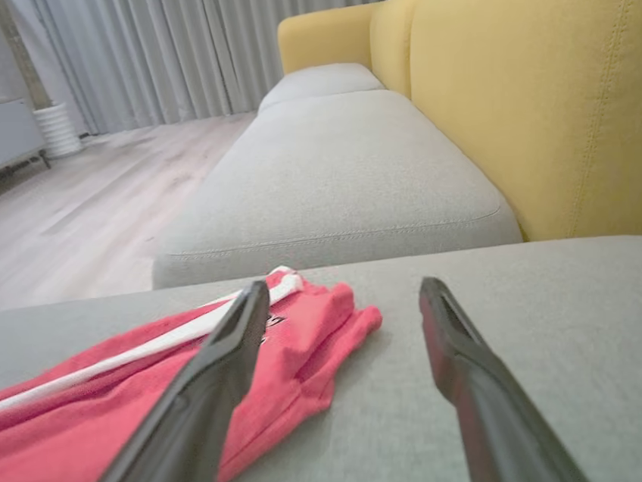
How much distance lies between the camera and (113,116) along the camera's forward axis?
3.503 metres

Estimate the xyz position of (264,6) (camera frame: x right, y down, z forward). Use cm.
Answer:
(-45.0, -187.9, 309.1)

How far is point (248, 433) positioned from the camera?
0.193m

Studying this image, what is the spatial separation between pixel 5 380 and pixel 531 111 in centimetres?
65.0

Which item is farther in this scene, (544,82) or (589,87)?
(544,82)

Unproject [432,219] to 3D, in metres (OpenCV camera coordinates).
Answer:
(0.154, -0.030, 0.511)

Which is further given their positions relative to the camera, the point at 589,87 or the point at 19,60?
the point at 19,60

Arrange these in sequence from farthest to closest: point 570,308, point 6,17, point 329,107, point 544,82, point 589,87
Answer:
point 6,17 → point 329,107 → point 544,82 → point 589,87 → point 570,308

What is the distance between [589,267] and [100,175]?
254.0 cm

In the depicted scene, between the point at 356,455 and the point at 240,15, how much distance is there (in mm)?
3580

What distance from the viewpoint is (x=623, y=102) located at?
1.280 feet

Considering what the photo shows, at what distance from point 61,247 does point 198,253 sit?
1.224 m

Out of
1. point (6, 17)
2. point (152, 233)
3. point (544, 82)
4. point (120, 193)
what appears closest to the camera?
point (544, 82)

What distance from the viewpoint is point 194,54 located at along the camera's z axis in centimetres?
326.6

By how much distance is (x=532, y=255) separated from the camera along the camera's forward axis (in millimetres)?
349

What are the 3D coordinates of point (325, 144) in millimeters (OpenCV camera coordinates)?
(9, -196, 774)

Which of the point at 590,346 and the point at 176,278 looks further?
the point at 176,278

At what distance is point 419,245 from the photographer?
506mm

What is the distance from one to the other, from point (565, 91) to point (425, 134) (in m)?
0.385

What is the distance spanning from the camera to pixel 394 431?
202 millimetres

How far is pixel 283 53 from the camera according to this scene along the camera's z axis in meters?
2.589

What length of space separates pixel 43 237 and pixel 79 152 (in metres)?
1.704

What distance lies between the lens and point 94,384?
23.5 centimetres
